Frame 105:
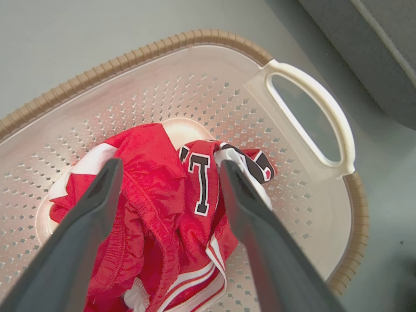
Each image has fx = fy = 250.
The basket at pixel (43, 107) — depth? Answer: approx. 14.8 centimeters
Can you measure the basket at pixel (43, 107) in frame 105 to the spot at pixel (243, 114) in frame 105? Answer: approx. 19.0 centimeters
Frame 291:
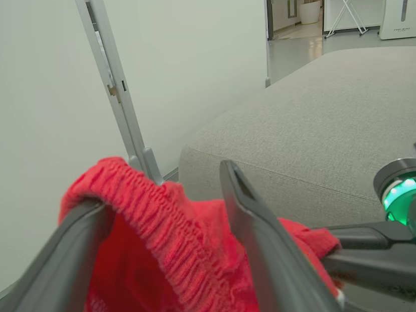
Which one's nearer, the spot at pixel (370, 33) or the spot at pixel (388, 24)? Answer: the spot at pixel (388, 24)
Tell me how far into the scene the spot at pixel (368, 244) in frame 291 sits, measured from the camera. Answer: approx. 15.6 centimeters
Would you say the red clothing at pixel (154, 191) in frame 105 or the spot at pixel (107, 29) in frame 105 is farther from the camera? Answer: the spot at pixel (107, 29) in frame 105
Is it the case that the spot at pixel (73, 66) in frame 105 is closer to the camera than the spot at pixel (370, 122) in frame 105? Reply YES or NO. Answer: YES
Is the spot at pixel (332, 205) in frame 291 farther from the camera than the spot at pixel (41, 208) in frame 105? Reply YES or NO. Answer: YES
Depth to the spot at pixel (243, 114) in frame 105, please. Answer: approx. 27.0 centimeters
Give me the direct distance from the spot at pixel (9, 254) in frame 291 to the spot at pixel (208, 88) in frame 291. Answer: approx. 96.0 centimeters
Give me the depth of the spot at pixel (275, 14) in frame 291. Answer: approx. 412.2 centimeters
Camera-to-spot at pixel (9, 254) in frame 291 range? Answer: approx. 59.8 centimeters
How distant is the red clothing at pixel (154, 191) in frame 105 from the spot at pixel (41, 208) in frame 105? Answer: approx. 14.5 centimeters
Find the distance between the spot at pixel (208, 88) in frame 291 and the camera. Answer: approx. 111.9 centimeters
